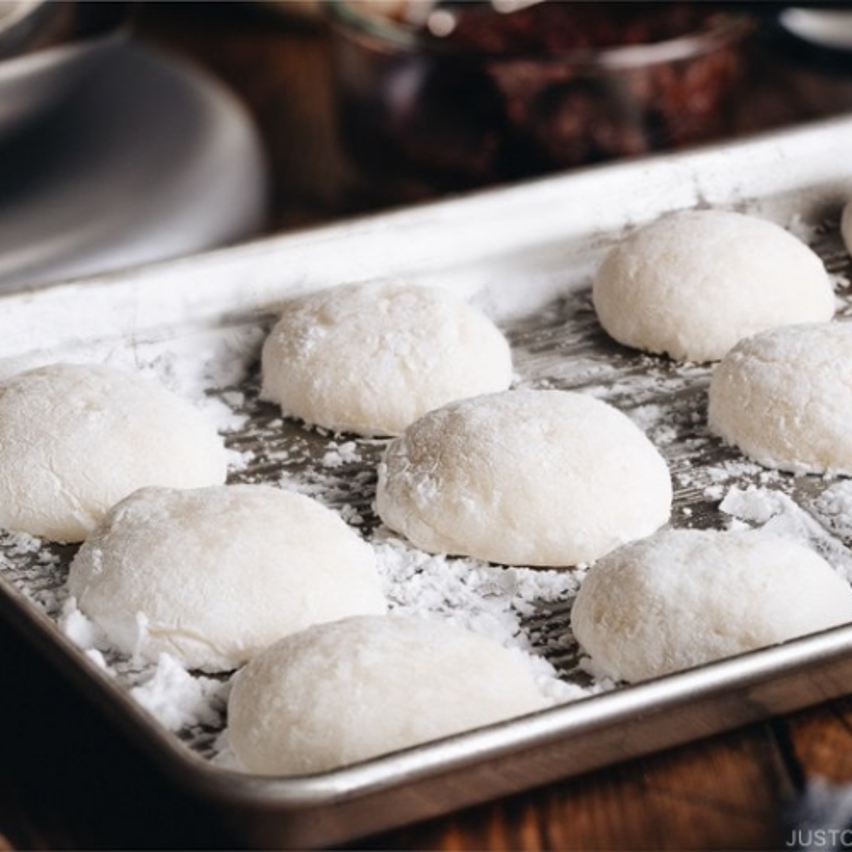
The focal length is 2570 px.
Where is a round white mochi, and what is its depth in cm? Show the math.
Pixel: (218, 571)
Edge pixels: (69, 581), (372, 564)
Apparent size = sqrt((372 - 69)**2 + (581 - 564)**2) = 303 px
True size ~ 5.4 cm
Depth = focal length * true size / apparent size = 2570 * 5.4 / 303 = 45.8 cm
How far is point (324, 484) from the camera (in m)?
0.509
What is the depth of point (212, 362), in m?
0.552
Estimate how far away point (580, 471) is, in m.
0.488
